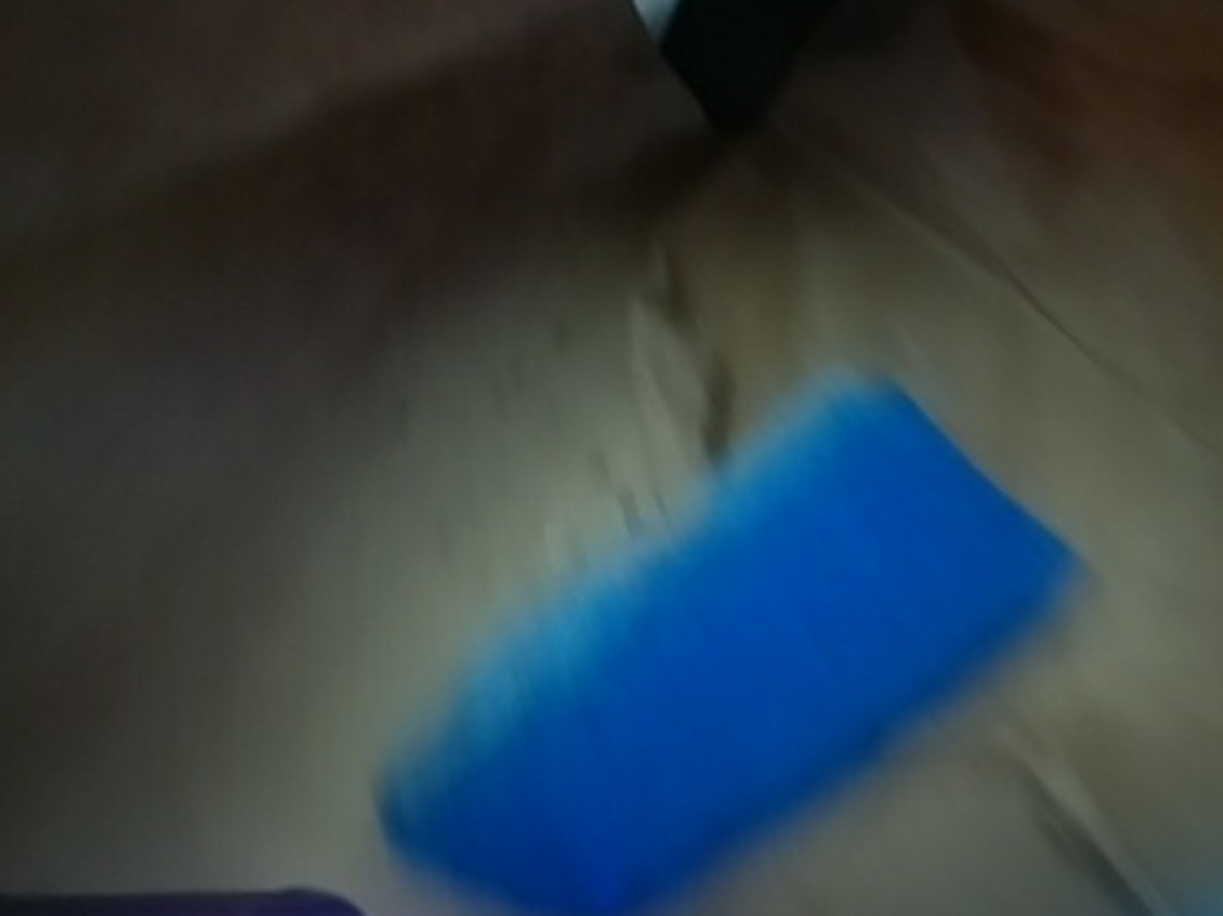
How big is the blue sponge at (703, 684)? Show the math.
Actual size: about 6.6 cm
Edges: (460, 881), (973, 467)
Size in pixels = sqrt((973 - 460)^2 + (881 - 467)^2) = 659 px
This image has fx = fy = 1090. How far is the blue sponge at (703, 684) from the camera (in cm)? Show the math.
Depth = focal length * actual size / size in pixels = 1090 * 6.6 / 659 = 10.9 cm
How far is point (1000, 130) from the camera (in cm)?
12.9
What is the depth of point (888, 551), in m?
0.108
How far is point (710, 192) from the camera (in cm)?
13.3
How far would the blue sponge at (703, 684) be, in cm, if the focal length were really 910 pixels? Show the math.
Depth = focal length * actual size / size in pixels = 910 * 6.6 / 659 = 9.1 cm
